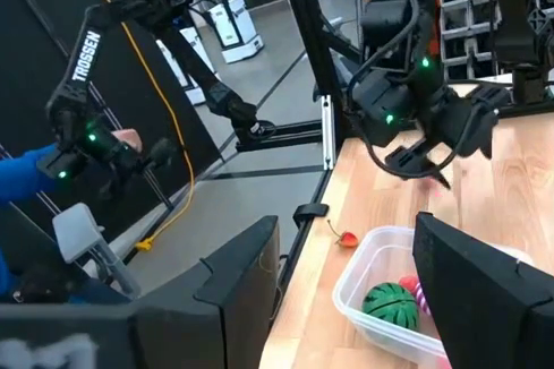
What planar nudge makes the fingers point straight at the green striped ball? Answer in cm.
Right 7.1 cm, then down 20.2 cm.
Say the move that gets the fingers lined up with the container seen at (382, 260). Answer in cm.
Right 7.4 cm, then down 19.7 cm.
Does the TCP fall short of the green striped ball after 30 cm along its heading? Reply YES or NO.
NO.
What forward advance puts the fingertips level with the container seen at (382, 260)? Answer in cm.
26.6 cm.
